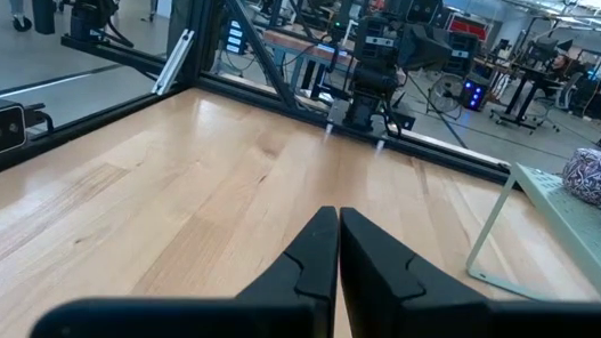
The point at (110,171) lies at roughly 41.4 cm from the camera.
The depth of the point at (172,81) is 73.3 cm.
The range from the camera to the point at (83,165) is 41.1 cm.
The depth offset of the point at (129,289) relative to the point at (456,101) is -444.2 cm.
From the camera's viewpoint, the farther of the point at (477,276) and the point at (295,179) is the point at (295,179).
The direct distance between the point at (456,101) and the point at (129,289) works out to 503.1 cm.
